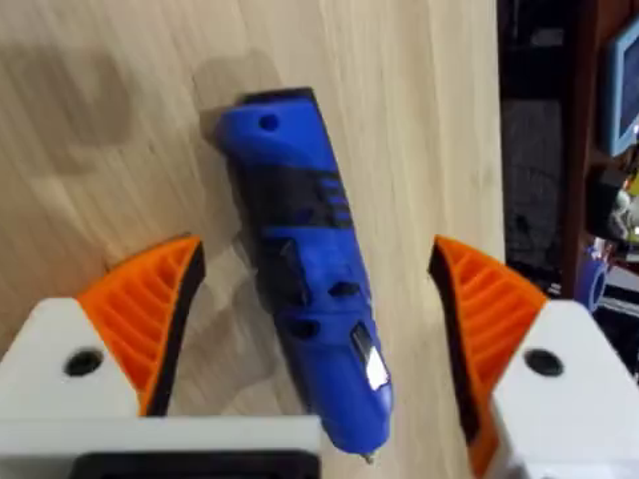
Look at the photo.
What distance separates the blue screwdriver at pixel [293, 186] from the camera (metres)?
0.183 m
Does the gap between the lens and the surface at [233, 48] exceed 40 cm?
no
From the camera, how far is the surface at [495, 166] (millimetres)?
398 mm
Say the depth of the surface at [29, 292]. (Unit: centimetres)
15.8 cm
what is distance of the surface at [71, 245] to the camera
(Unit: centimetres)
16.4 cm
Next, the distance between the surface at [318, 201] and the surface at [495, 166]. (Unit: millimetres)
257 mm
